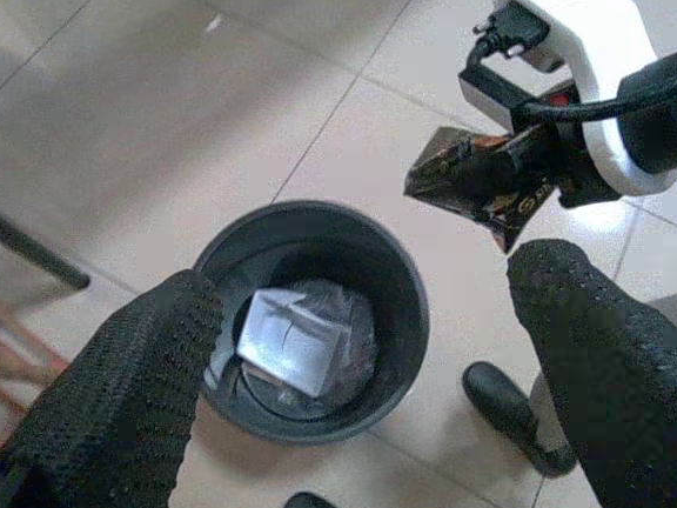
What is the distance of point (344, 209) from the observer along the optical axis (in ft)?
1.725

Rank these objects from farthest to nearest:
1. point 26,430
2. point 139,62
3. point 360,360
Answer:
point 139,62 → point 360,360 → point 26,430

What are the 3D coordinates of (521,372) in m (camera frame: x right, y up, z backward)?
(0.268, -0.174, -0.706)

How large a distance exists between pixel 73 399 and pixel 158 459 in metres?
0.017

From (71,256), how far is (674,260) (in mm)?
961

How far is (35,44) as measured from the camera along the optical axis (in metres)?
0.841

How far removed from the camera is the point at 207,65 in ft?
2.771

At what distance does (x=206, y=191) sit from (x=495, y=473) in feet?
1.989

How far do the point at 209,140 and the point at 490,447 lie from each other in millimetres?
650

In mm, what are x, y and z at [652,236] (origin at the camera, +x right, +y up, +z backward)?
(518, 28, -795)

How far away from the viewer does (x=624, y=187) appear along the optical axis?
194mm

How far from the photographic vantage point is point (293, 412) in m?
0.640

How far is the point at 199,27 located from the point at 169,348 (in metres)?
0.925

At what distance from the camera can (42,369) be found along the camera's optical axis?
588 mm

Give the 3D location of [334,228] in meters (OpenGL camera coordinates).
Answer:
(-0.005, 0.029, -0.560)

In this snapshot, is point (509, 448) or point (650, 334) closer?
point (650, 334)

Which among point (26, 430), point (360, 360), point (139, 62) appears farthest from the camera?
point (139, 62)

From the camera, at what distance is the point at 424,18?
34.95 inches

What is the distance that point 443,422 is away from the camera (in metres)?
0.681

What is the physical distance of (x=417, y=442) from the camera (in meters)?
0.671

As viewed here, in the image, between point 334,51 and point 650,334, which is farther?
point 334,51

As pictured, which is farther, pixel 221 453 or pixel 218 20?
pixel 218 20
